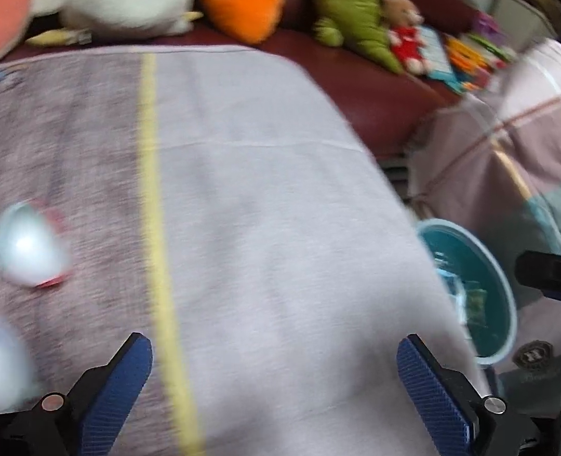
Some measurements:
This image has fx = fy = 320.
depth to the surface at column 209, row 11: 26.9 inches
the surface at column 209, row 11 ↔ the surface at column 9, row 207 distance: 29.1 inches
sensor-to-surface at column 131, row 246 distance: 8.4 inches
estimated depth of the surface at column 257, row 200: 10.7 inches
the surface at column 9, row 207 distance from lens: 7.6 inches
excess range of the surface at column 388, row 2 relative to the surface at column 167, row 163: 25.8 inches
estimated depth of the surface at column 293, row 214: 10.8 inches
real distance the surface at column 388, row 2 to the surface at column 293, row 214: 44.6 inches
